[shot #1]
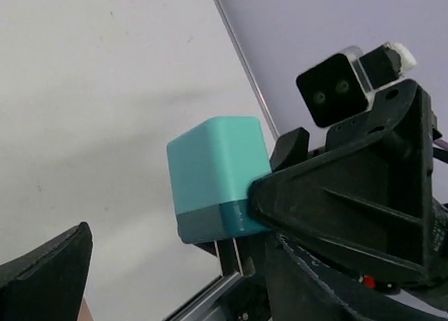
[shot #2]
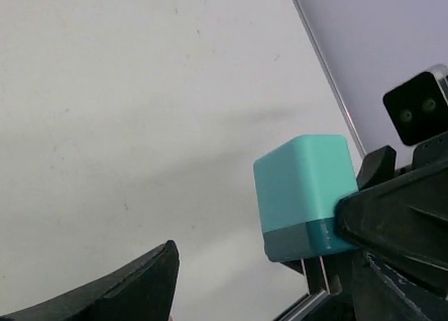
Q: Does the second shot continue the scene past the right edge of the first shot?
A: No
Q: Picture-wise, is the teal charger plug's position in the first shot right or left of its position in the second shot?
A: Left
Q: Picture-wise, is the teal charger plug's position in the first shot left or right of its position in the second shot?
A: Left
